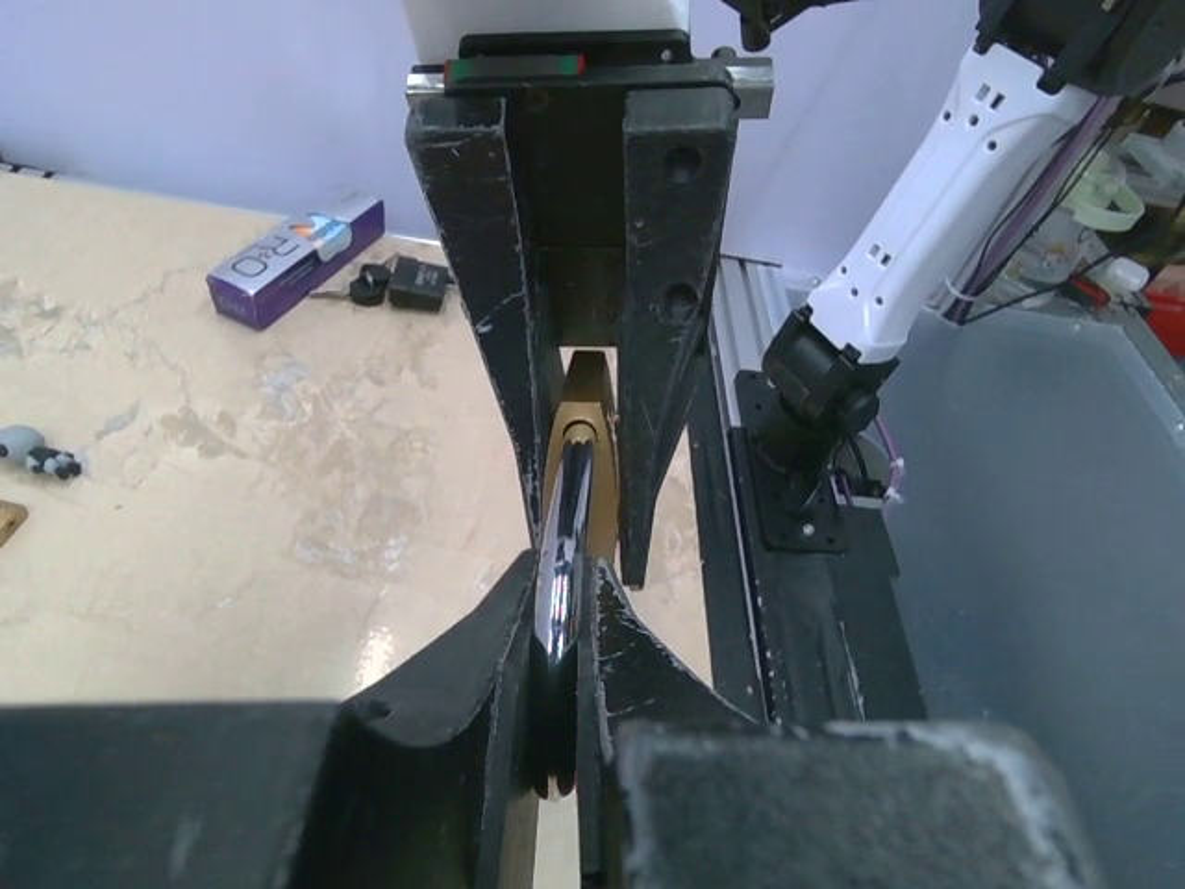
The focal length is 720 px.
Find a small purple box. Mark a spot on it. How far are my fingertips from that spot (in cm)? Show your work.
Where the fingertips would meet: at (564, 570), depth: about 14.8 cm
Small purple box: at (265, 278), depth: about 59.9 cm
Forward = object depth - fingertip depth = 59.9 - 14.8 = 45.1 cm
Right of the fingertips: about -27.5 cm
Down from the fingertips: about -16.8 cm
Straight-line distance = sqrt(forward^2 + right^2 + down^2) = sqrt(45.1^2 + (-27.5)^2 + (-16.8)^2) = 55.4 cm
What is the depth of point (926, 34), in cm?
64.9
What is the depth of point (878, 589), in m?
0.559
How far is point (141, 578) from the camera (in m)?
0.456
